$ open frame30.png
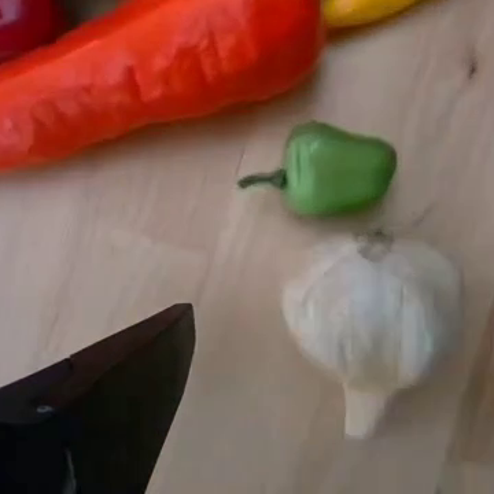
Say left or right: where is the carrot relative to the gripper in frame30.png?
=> left
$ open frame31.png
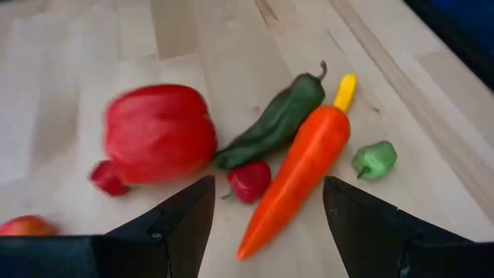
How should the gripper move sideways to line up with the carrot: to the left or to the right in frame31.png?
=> right
